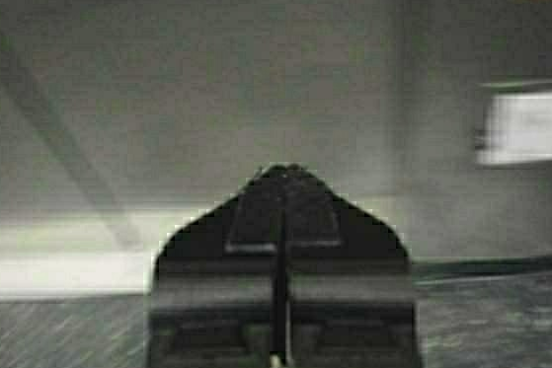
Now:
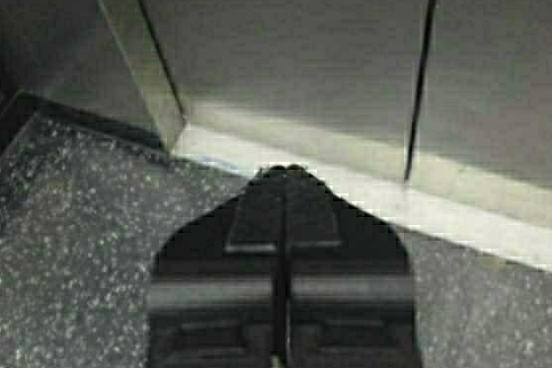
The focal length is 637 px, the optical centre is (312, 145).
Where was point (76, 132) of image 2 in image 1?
out of view
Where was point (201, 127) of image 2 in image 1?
out of view
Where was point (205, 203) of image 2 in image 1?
out of view
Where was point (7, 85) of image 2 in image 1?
out of view
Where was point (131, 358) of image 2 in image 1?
out of view
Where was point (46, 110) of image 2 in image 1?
out of view
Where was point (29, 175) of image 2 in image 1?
out of view
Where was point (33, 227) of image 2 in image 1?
out of view
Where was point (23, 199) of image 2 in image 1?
out of view
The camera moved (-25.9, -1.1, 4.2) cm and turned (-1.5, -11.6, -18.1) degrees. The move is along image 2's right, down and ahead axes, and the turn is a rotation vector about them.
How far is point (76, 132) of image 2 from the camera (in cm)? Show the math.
Match in image 1: out of view, so can't triangulate
Depth by eye ≈ 108.1 cm
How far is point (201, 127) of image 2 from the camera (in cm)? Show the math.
Match in image 1: out of view, so can't triangulate
Depth by eye ≈ 106.2 cm
